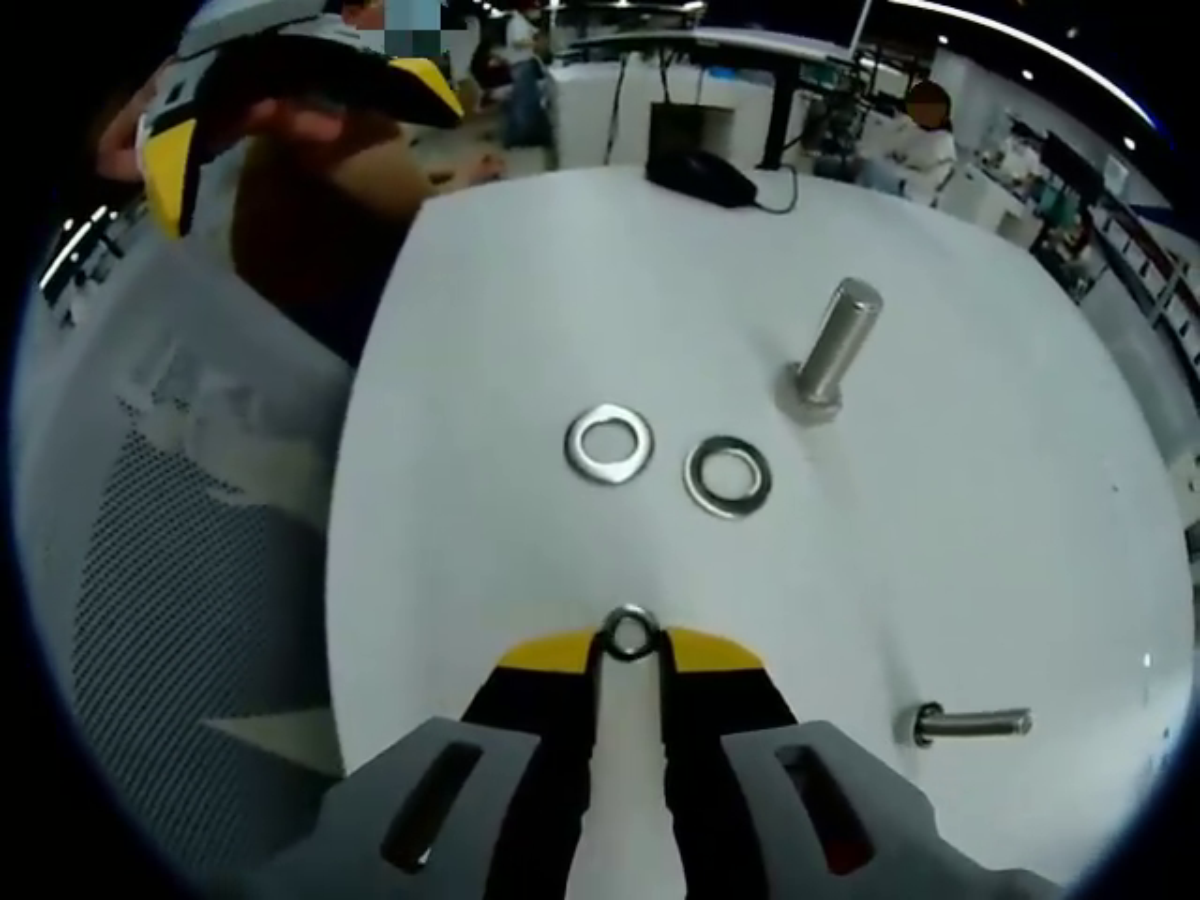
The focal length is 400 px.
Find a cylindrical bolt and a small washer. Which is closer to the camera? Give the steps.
Cylindrical bolt: pixel (855, 304), depth ~ 11.5 cm
Small washer: pixel (726, 507), depth ~ 14.6 cm
Comparison: 11.5 < 14.6
Closer: cylindrical bolt
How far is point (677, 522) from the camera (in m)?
0.145
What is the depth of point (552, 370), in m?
0.184
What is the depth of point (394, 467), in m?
0.159
